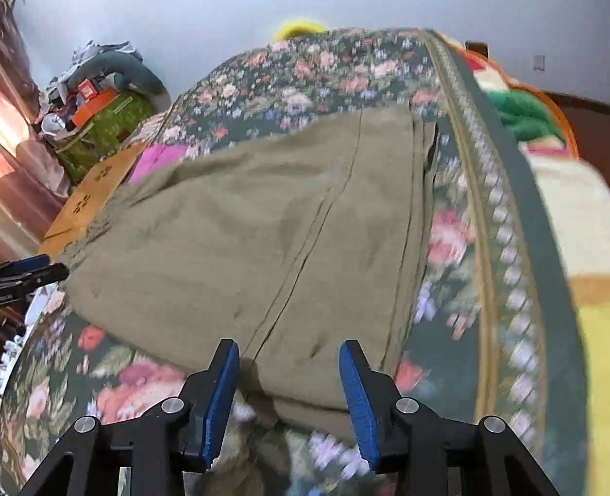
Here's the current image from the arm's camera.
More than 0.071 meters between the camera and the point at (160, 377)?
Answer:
Yes
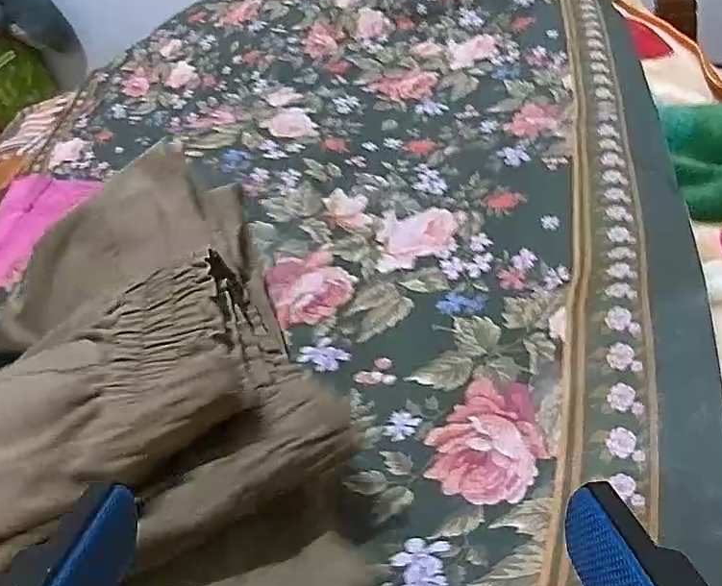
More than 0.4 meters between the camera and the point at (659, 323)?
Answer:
No
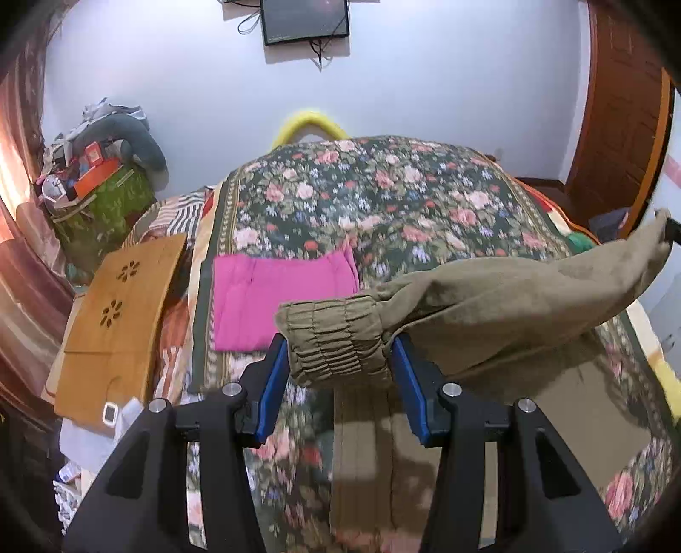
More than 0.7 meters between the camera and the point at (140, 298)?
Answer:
No
